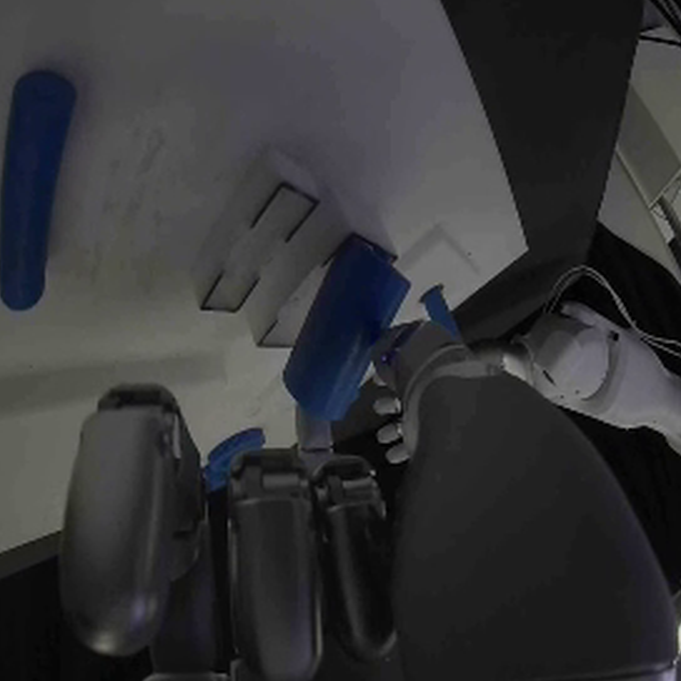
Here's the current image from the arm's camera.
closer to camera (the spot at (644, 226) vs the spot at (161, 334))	The spot at (161, 334).
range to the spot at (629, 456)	931mm.
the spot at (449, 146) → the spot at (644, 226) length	1586mm.
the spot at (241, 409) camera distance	267mm.
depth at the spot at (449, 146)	140mm.
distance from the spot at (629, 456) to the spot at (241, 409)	1369mm.
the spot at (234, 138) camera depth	94mm.
